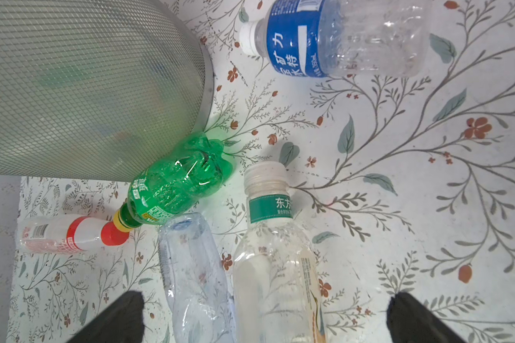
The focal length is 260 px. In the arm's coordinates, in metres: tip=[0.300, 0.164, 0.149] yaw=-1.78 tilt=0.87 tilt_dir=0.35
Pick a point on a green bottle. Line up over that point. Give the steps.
Green bottle: pixel (190, 173)
Going straight down, the gripper lands at: (360, 267)
Offset right in the picture: about -0.147 m
Offset up in the picture: about 0.078 m
Picture right, in the arm's axes = (cos(yaw), sin(yaw)) = (cos(-1.78), sin(-1.78)) = (-0.208, -0.978)
Picture up, in the arm's axes = (-sin(yaw), cos(yaw)) = (0.978, -0.208)
Move = offset right * picture right + offset up * picture up = -0.147 * (-0.208, -0.978) + 0.078 * (0.978, -0.208) = (0.107, 0.128) m
Target = tip + move = (0.300, 0.164) + (0.107, 0.128) = (0.407, 0.292) m
Length of the move = sqrt(0.107^2 + 0.128^2) = 0.167 m
Lined up already (within 0.02 m)? 0.167 >= 0.02, so no
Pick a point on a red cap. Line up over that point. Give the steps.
Red cap: pixel (113, 236)
Going straight down, the gripper lands at: (360, 267)
Offset right in the picture: about -0.313 m
Offset up in the picture: about 0.018 m
Picture right, in the arm's axes = (cos(yaw), sin(yaw)) = (cos(-1.78), sin(-1.78)) = (-0.208, -0.978)
Picture up, in the arm's axes = (-sin(yaw), cos(yaw)) = (0.978, -0.208)
Move = offset right * picture right + offset up * picture up = -0.313 * (-0.208, -0.978) + 0.018 * (0.978, -0.208) = (0.083, 0.302) m
Target = tip + move = (0.300, 0.164) + (0.083, 0.302) = (0.383, 0.466) m
Length of the move = sqrt(0.083^2 + 0.302^2) = 0.313 m
Lined up already (within 0.02 m)? 0.313 >= 0.02, so no
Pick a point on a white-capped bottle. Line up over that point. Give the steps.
White-capped bottle: pixel (340, 33)
Going straight down, the gripper lands at: (360, 267)
Offset right in the picture: about 0.013 m (as if seen from straight overhead; perspective puts the point's pixel left of the landing spot)
Offset up in the picture: about 0.157 m
Picture right, in the arm's axes = (cos(yaw), sin(yaw)) = (cos(-1.78), sin(-1.78)) = (-0.208, -0.978)
Picture up, in the arm's axes = (-sin(yaw), cos(yaw)) = (0.978, -0.208)
Move = offset right * picture right + offset up * picture up = 0.013 * (-0.208, -0.978) + 0.157 * (0.978, -0.208) = (0.151, -0.045) m
Target = tip + move = (0.300, 0.164) + (0.151, -0.045) = (0.451, 0.119) m
Length of the move = sqrt(0.151^2 + (-0.045)^2) = 0.158 m
Lined up already (within 0.02 m)? 0.158 >= 0.02, so no
